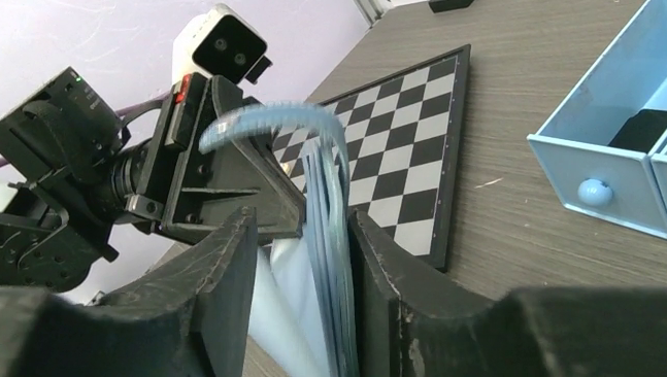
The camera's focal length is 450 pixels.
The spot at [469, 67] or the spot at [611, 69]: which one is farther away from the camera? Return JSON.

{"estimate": "spot at [469, 67]"}

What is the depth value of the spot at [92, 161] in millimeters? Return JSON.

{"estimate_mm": 290}

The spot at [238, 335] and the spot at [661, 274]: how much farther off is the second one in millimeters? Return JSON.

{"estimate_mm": 168}

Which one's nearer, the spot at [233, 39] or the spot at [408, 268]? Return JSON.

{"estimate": "spot at [408, 268]"}

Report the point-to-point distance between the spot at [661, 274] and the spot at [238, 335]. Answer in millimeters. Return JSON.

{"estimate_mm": 278}

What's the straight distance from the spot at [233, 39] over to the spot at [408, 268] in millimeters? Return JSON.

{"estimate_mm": 243}

